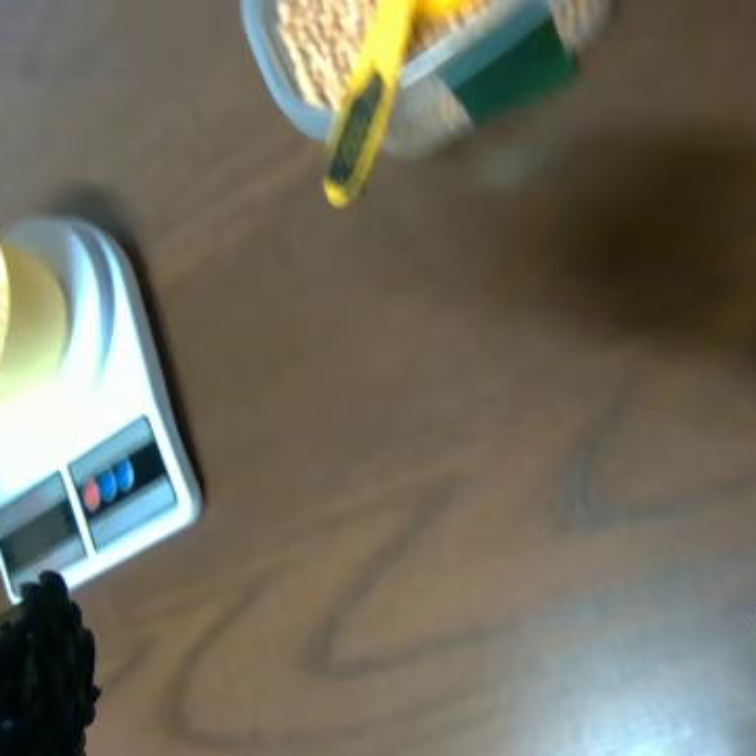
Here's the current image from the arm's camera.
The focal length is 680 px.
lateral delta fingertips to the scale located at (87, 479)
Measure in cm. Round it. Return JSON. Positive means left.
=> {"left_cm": 18}
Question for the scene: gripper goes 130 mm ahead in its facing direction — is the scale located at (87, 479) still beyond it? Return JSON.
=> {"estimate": true}
